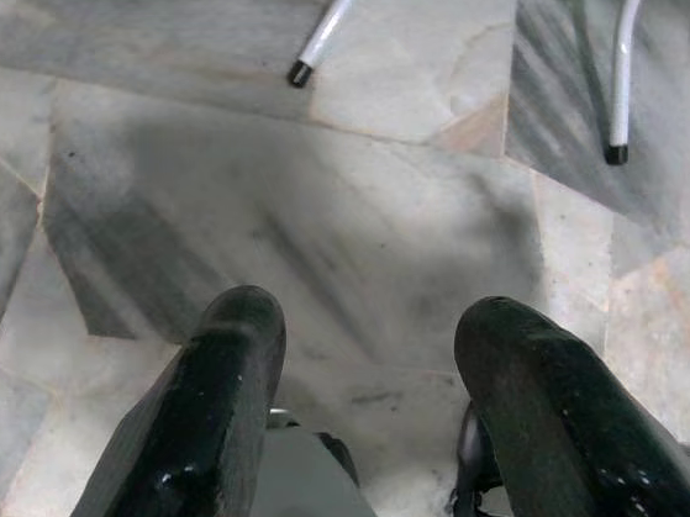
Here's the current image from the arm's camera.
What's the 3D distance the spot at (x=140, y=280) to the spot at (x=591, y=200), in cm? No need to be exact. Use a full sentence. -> Measured in 3D, the distance from the spot at (x=140, y=280) to the spot at (x=591, y=200) is 65cm.
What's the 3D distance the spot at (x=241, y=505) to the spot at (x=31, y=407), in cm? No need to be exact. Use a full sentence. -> Measured in 3D, the distance from the spot at (x=241, y=505) to the spot at (x=31, y=407) is 64cm.
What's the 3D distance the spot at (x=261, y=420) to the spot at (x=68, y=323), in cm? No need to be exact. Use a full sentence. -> Measured in 3D, the distance from the spot at (x=261, y=420) to the spot at (x=68, y=323) is 62cm.
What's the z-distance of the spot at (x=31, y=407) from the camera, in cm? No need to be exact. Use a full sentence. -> Relative to the camera, the spot at (x=31, y=407) sits at a depth of 58cm.
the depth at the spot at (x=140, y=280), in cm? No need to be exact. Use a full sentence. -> The distance between the lens and the spot at (x=140, y=280) is 63cm.
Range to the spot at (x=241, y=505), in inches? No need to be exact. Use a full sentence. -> Looking through the camera, the spot at (x=241, y=505) is about 3in away.
